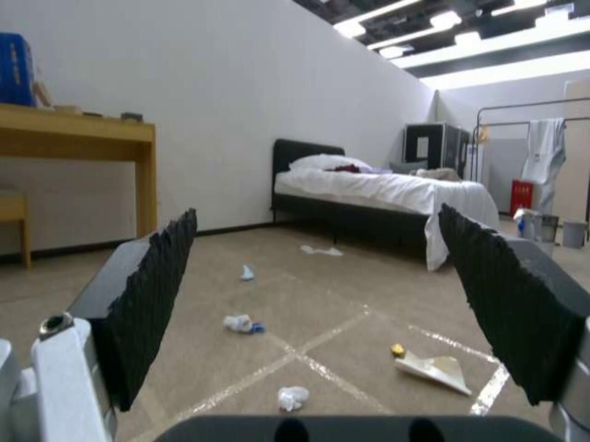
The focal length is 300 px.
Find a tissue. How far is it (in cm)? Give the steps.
Location: (292, 397)
Edge pixels: (277, 400), (309, 397)
Span in the image = sqrt((309 - 277)**2 + (400 - 397)**2) = 32 px
Physical span ~ 10.6 cm
Distance from the camera = focal length * physical span / span in the image = 300 * 10.6 / 32 = 99.4 cm
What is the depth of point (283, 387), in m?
1.040
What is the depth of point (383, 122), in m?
5.425
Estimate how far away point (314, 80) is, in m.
4.088
